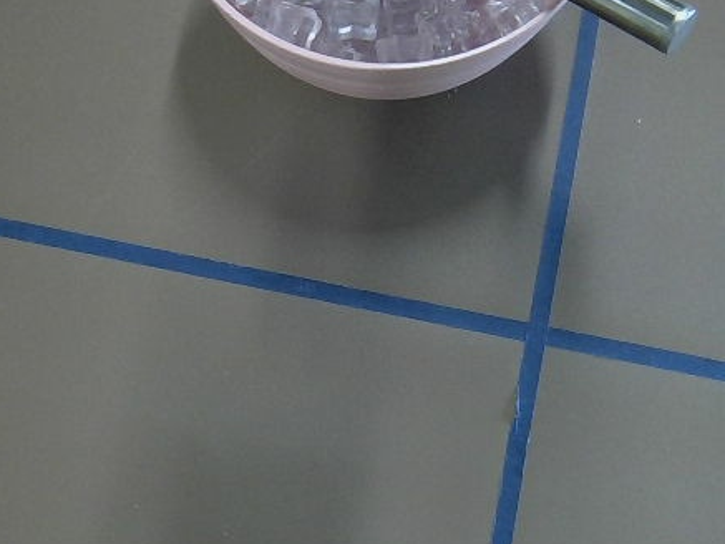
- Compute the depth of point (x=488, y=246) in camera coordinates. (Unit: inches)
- Roughly 15.7 inches
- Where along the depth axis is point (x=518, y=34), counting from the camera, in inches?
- Roughly 12.6 inches
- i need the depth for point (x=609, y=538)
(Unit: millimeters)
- Roughly 366 millimeters
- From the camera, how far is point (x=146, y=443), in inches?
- Roughly 14.9 inches
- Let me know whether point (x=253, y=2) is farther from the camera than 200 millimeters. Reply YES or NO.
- YES
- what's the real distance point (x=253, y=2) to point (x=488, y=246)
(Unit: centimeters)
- Roughly 16.8 centimeters
